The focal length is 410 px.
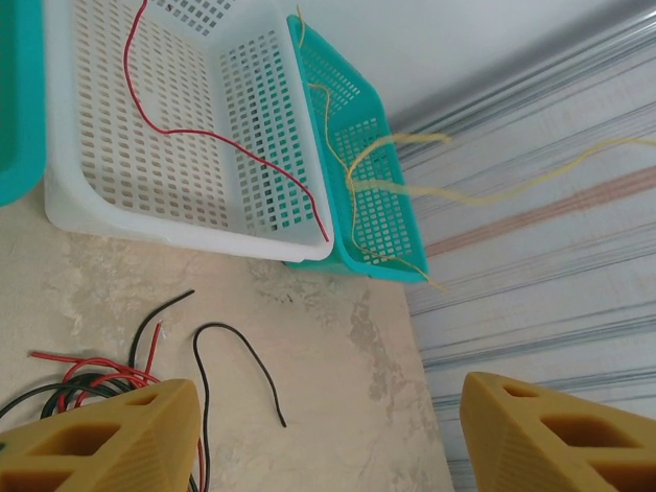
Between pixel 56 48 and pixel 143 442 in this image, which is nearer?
pixel 143 442

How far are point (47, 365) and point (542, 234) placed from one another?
0.764 m

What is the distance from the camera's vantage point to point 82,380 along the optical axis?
27.1cm

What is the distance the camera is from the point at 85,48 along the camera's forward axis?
1.173ft

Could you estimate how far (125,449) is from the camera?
0.063 meters

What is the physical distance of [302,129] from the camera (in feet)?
1.468

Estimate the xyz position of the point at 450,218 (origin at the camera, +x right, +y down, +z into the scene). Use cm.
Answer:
(25.5, -5.6, 84.8)

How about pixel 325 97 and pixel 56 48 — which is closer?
pixel 56 48

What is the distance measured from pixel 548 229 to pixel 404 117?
38.9cm

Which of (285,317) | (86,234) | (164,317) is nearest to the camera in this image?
(86,234)

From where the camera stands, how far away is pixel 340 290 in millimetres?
605

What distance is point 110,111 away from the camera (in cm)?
35.9

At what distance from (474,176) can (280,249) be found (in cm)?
61.8

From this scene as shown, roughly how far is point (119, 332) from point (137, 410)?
26.9 centimetres

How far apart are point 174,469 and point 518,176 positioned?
2.723 ft

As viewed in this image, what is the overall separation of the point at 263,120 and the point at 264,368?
0.275 metres

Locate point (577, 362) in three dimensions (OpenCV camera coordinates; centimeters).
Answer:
(42.6, 20.0, 69.6)

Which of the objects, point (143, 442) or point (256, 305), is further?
point (256, 305)

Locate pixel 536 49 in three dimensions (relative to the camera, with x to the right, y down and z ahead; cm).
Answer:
(40.4, -38.0, 78.4)

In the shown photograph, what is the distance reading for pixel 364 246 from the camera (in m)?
0.674

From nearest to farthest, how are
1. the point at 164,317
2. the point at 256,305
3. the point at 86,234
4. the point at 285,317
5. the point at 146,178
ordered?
the point at 86,234 → the point at 164,317 → the point at 146,178 → the point at 256,305 → the point at 285,317

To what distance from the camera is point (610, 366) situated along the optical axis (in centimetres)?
67.0

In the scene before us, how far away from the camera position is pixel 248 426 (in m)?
0.384
